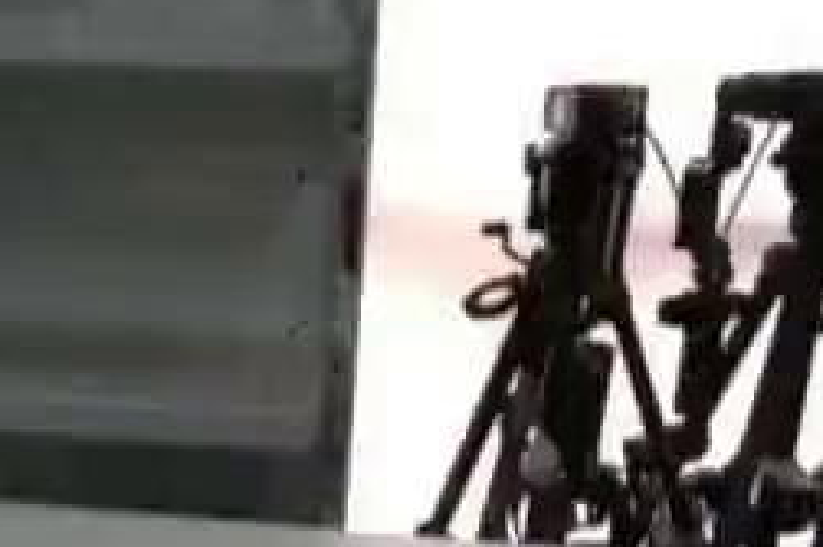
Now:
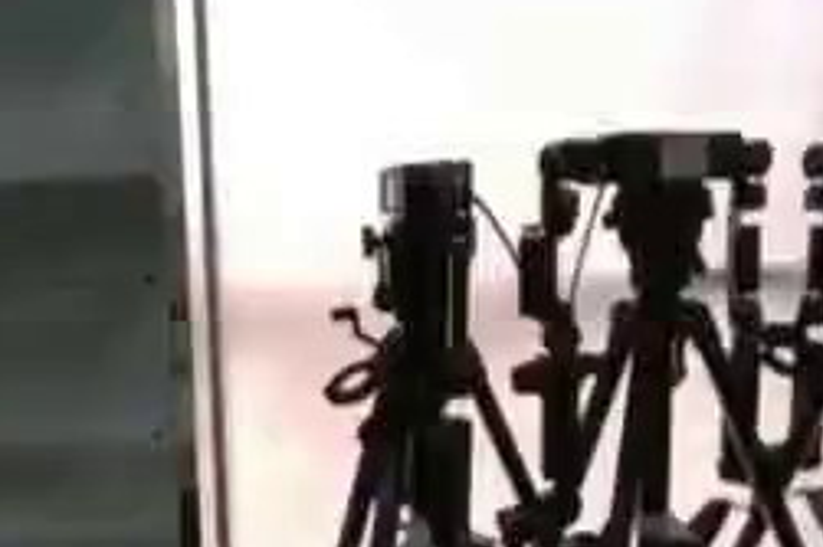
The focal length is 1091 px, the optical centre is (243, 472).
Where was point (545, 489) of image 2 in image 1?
[675, 423]
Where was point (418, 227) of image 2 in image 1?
[583, 150]
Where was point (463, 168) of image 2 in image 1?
[639, 95]
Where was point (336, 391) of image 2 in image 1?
[474, 305]
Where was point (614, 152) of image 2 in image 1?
[794, 90]
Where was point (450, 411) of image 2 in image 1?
[593, 336]
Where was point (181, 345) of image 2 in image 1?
[355, 239]
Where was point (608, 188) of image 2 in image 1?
[780, 126]
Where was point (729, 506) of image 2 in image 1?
out of view
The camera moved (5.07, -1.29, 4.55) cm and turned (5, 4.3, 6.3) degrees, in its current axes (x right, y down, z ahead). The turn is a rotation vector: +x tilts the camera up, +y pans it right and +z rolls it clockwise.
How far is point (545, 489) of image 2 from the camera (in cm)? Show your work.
In image 1: (675, 423)
Lens distortion: small
With the camera's turn undone = (675, 423) rotated by (-5, -4.3, -6.3) degrees = (580, 477)
Shift in x = 580 - 545 = 35 px
Pixels from centre = 580 - 243 = 337 px
Depth = (focal length · move right - pixels from centre · move ahead) / shift = (1091 · 5.07 - 337 · 4.55) / 35 = (5531.37 - 1533.35) / 35 = 3998.02 / 35 = 114.2 cm
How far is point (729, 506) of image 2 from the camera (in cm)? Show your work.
In image 1: out of view, so can't triangulate
Depth ≈ 125.5 cm
